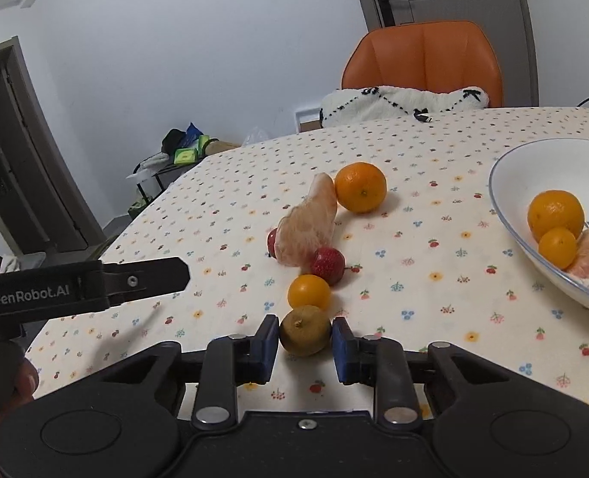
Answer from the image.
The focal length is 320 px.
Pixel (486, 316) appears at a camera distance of 15 centimeters.
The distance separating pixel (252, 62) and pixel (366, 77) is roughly 100 centimeters.
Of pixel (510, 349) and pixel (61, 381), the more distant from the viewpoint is pixel (61, 381).
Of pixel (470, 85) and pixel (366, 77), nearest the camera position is pixel (470, 85).
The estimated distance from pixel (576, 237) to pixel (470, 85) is 74 centimeters.
